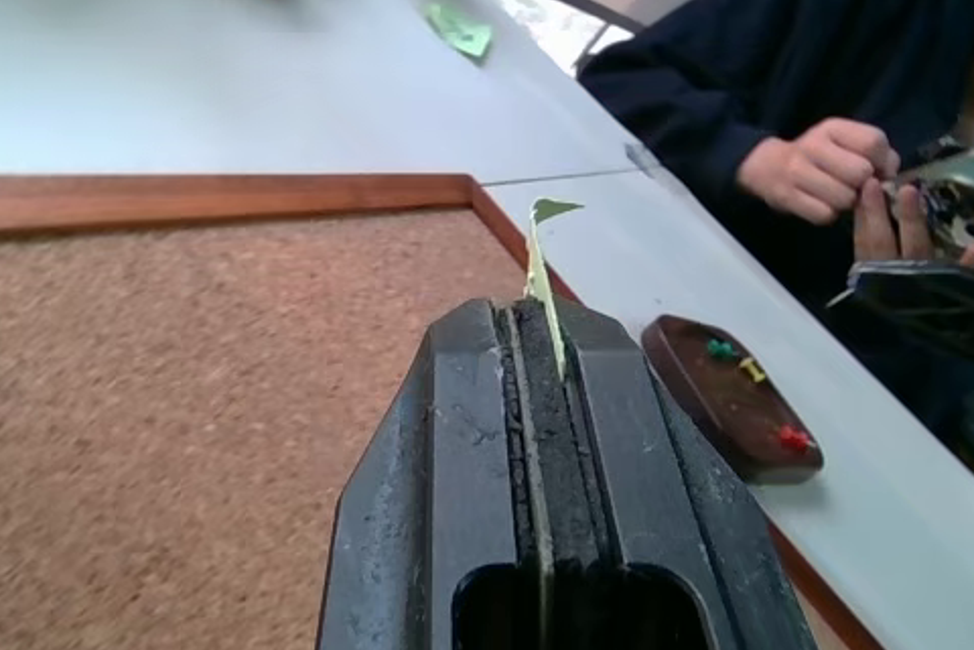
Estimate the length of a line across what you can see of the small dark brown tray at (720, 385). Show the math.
Real size ≈ 9.7 cm
Edge pixels: (665, 316), (796, 480)
Size in pixels = √((796 - 665)² + (480 - 316)²) = 210 px
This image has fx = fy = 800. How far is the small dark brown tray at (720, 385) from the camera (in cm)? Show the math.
Distance from the camera = focal length · real size / size in pixels = 800 · 9.7 / 210 = 37.0 cm
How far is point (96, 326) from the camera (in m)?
0.18
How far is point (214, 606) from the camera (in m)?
0.15
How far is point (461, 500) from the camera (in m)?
0.06
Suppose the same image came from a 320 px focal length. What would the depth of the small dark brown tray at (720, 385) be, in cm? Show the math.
Distance from the camera = focal length · real size / size in pixels = 320 · 9.7 / 210 = 14.8 cm
